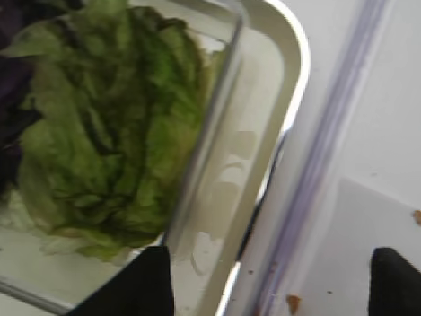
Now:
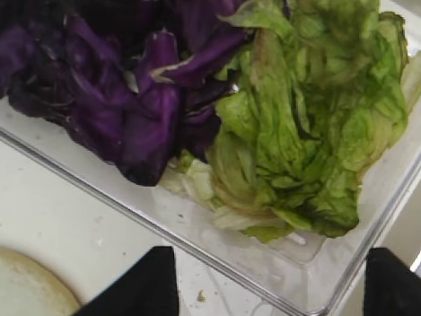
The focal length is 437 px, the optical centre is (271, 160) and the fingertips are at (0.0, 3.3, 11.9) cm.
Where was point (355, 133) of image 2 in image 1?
[158, 141]
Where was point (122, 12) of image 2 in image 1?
out of view
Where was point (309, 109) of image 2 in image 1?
[109, 124]
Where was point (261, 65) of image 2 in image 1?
[43, 91]
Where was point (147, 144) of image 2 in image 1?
out of view
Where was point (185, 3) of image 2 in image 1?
out of view
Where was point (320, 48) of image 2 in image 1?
[94, 66]
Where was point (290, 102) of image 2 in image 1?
[82, 122]
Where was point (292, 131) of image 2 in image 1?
[89, 149]
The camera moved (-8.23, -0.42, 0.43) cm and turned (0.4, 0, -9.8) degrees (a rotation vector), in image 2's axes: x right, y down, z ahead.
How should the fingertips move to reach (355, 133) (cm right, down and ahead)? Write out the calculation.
Same point in image 1: (158, 141)
Lens distortion: small
Without the rotation = (158, 141) rotated by (-0.4, 0, 9.8) degrees = (163, 125)
Disparity in x = 163 - 355 = -192 px
Pixels from centre = 163 - 271 = -108 px
Depth = (focal length × move right - pixels from centre × move ahead) / disparity = (437 × (-8.23) - (-108) × 0.43) / (-192) = (-3596.51 - (-46.44)) / (-192) = -3550.07 / (-192) = 18.5 cm
Right of the camera = (x - centre x) × depth / focal length = (355 - 271) × 18.5 / 437 = 3.6 cm
Down from the camera = (y - centre y) × depth / focal length = (133 - 160) × 18.5 / 437 = -1.1 cm
From the fingertips = (right, down, depth) - fingertips = (3.6, -1.1, 18.5) - (0.0, 3.3, 11.9) = (3.6, -4.4, 6.6) cm
Is that point where the fingertips would close? no
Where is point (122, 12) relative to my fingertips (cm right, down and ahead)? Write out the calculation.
Same point in image 1: out of view, so can't triangulate
Depth by eye ≈ 17.5 cm
Right of the camera = (x - centre x) × depth / focal length = (122 - 271) × 17.5 / 437 = -6.0 cm
Down from the camera = (y - centre y) × depth / focal length = (12 - 160) × 17.5 / 437 = -5.9 cm
From the fingertips = (right, down, depth) - fingertips = (-6.0, -5.9, 17.5) - (0.0, 3.3, 11.9) = (-6.0, -9.2, 5.6) cm
Is that point where the fingertips would close? no
